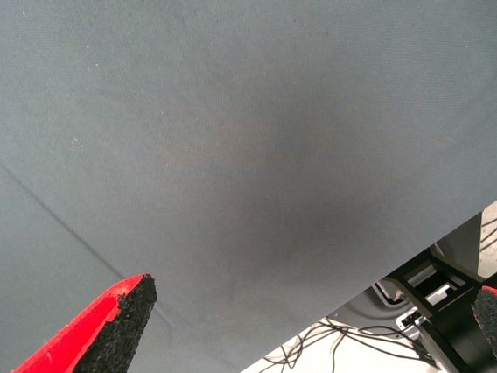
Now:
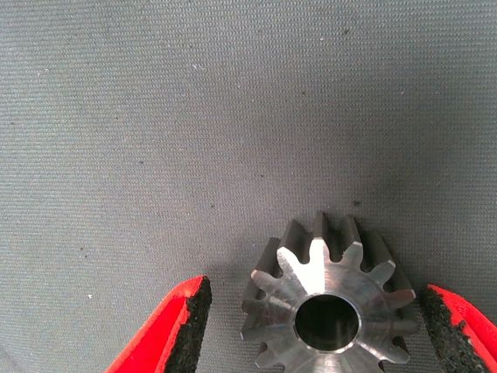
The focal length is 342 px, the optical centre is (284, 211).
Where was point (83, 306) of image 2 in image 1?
out of view
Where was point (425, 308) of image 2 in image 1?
on the gripper
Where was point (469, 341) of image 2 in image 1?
on the gripper
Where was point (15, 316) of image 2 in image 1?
out of view
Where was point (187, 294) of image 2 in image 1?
on the gripper
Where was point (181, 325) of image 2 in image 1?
on the gripper
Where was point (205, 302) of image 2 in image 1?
on the gripper
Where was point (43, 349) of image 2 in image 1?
out of view
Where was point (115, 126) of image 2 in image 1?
out of view
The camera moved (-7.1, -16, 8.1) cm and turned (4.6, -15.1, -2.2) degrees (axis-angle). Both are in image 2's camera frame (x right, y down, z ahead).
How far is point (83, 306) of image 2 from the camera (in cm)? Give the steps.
Same point in image 1: out of view, so can't triangulate
Depth by eye ≈ 11.6 cm
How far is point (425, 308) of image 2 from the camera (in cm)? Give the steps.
Same point in image 1: it moves with the camera, so can't triangulate
Depth by eye ≈ 9.5 cm
